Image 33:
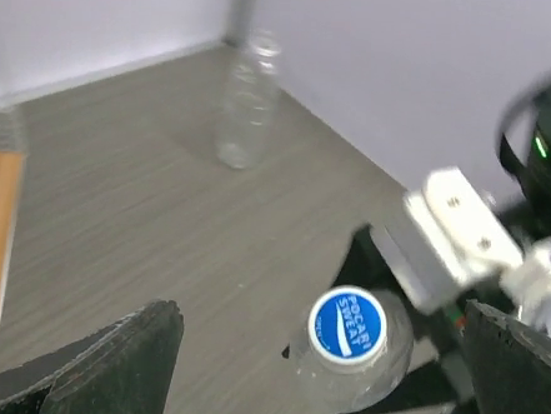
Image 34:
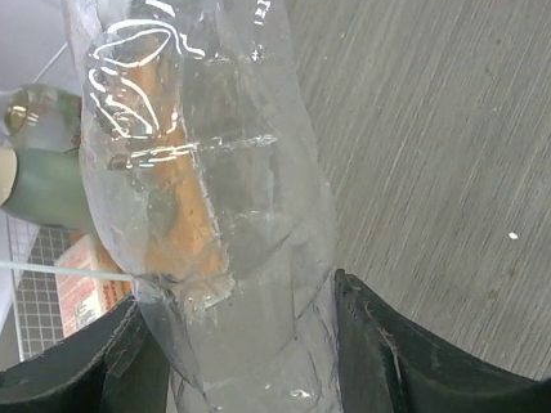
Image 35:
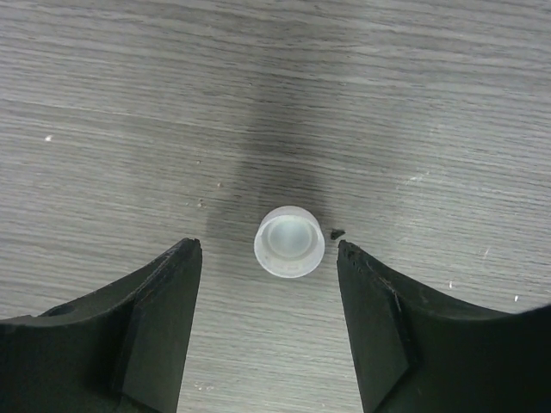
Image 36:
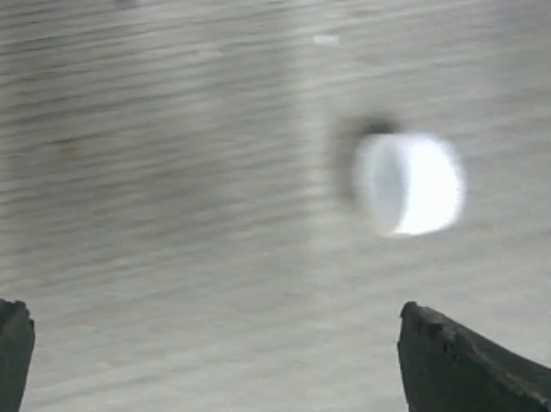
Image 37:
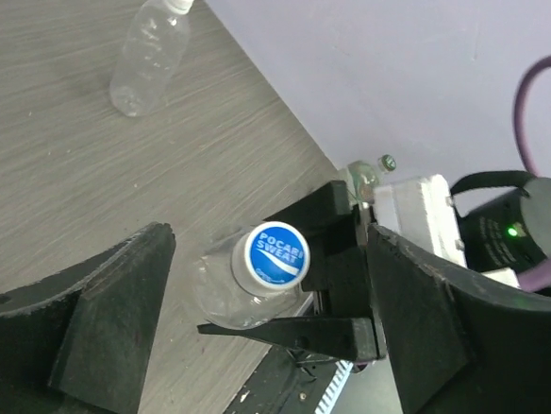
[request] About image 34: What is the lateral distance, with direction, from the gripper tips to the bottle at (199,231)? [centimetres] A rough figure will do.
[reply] Left 1 cm.
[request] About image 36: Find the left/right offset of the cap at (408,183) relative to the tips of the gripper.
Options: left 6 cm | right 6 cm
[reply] right 6 cm
